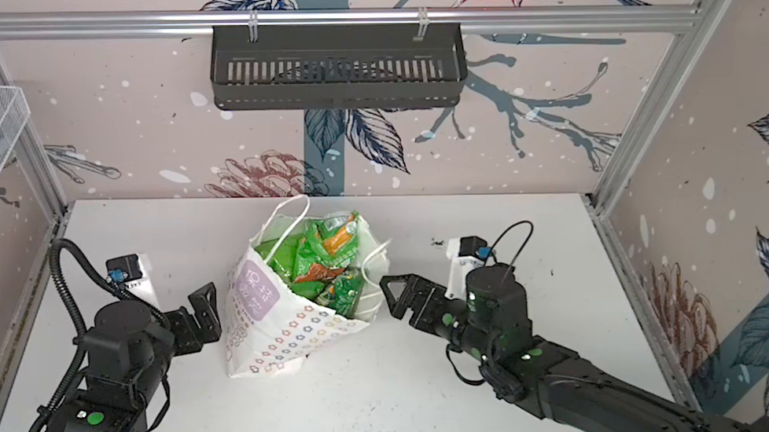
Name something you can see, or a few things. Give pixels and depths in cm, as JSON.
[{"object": "black hanging wire basket", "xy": [292, 67], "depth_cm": 107.6}]
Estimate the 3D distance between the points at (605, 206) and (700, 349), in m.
0.384
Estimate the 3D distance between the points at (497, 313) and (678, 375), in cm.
59.4
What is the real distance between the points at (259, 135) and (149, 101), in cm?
22.1
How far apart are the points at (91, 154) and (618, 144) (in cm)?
107.5
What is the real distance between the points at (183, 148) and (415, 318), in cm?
64.0
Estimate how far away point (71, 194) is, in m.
1.249
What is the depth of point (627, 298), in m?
1.076
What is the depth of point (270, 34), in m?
0.938
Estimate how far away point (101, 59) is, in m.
1.018
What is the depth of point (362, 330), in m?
0.815
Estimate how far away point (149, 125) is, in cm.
112.0
